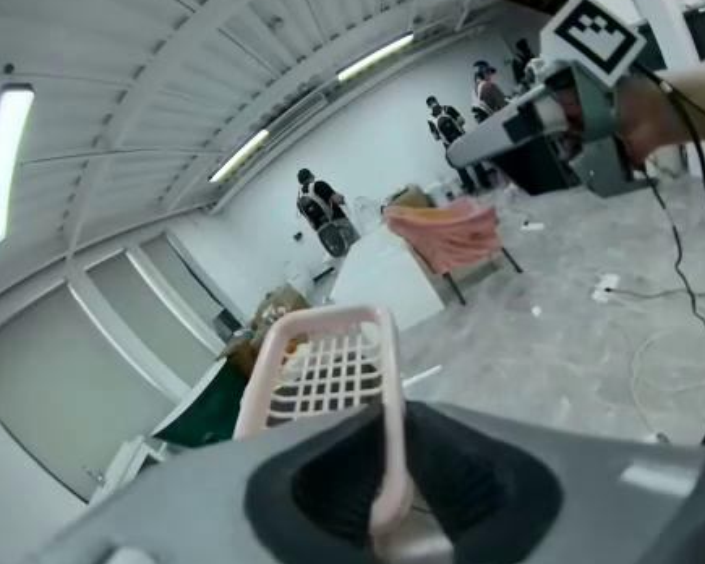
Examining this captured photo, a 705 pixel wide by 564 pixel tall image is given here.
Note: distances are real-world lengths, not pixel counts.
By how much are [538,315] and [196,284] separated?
4709 millimetres

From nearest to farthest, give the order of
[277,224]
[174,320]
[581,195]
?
[581,195], [174,320], [277,224]

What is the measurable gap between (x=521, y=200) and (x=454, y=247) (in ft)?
5.715

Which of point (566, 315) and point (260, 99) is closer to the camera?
point (566, 315)

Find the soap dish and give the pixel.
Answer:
[328,375]

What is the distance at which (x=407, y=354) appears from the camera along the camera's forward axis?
1766mm

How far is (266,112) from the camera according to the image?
11.020 ft

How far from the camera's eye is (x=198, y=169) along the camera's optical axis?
10.569 feet

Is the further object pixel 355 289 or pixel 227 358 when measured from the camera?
pixel 227 358

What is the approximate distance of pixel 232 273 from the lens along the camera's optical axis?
15.213 ft

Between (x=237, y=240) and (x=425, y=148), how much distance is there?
4.395 m

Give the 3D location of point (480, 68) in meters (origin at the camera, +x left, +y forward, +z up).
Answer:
(-1.511, 2.228, 2.702)

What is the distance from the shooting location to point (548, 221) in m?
1.828

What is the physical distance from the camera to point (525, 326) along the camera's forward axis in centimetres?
123.4

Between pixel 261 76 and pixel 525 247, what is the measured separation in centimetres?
345.3

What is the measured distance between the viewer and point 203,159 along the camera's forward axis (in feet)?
10.359

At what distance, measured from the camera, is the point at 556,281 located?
129.6cm

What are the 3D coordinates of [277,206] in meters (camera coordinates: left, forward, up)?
(1.598, 5.072, 1.586)
